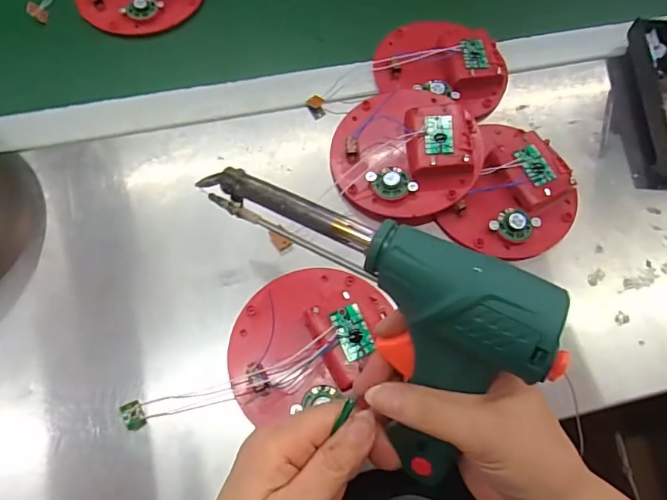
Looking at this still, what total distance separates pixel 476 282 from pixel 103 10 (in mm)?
472

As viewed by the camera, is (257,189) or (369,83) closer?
(257,189)

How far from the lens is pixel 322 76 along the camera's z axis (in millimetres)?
426

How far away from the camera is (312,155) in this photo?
401mm

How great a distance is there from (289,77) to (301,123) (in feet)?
0.162

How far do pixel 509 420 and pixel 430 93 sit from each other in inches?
11.66

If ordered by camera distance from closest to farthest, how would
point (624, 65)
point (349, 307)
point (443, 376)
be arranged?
point (443, 376) < point (349, 307) < point (624, 65)

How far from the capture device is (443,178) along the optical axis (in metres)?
0.359

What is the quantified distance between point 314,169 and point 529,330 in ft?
0.843

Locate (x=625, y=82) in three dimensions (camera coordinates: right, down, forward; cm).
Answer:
(29.2, -16.7, 45.3)

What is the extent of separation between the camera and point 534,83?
439 mm

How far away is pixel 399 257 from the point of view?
0.652ft

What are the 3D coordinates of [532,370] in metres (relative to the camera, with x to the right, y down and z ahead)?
(0.080, 0.049, 0.185)

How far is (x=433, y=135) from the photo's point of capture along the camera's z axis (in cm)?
36.5

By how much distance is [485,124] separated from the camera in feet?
1.343

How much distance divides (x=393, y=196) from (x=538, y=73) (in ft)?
0.713

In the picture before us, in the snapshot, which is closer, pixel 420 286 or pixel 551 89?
pixel 420 286

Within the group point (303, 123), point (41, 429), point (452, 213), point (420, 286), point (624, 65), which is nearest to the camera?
point (420, 286)

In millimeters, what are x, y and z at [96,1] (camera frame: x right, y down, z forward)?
(-231, -244, 463)

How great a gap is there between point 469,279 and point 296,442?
115 millimetres

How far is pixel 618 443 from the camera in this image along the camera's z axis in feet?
2.157

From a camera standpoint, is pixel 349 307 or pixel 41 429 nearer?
pixel 349 307

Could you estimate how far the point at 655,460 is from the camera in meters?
0.973
